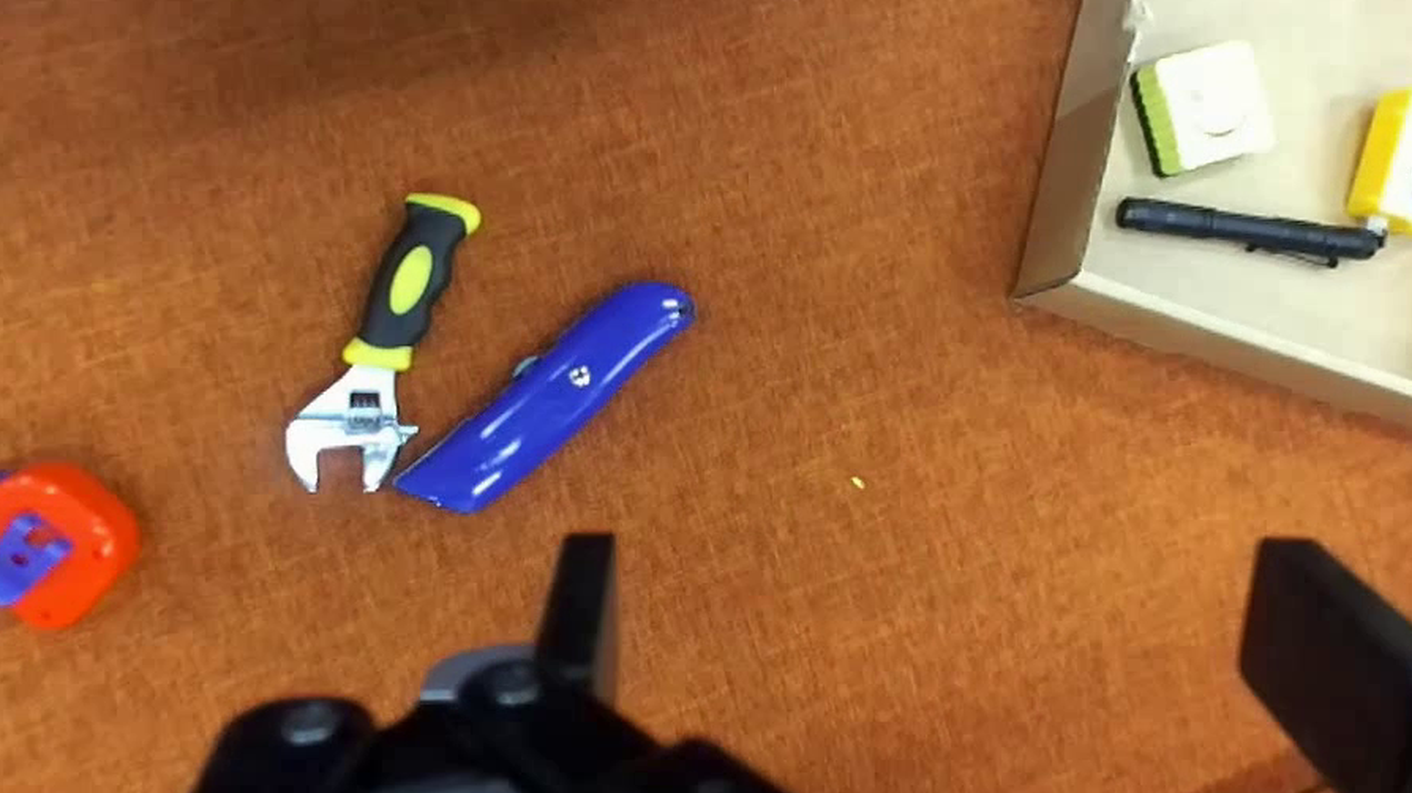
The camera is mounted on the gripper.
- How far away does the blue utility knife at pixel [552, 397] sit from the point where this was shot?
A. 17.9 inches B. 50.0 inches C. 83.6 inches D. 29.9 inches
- A. 17.9 inches
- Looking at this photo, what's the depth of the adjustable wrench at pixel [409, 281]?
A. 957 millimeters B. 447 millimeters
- B. 447 millimeters
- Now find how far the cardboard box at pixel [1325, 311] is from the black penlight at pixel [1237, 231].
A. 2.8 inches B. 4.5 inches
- A. 2.8 inches
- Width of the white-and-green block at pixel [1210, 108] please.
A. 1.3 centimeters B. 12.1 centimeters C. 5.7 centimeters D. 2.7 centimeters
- C. 5.7 centimeters
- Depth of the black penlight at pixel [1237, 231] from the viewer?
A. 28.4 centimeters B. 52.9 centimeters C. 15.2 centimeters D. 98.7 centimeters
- B. 52.9 centimeters
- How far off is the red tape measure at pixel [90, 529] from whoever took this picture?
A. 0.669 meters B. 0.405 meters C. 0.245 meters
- B. 0.405 meters
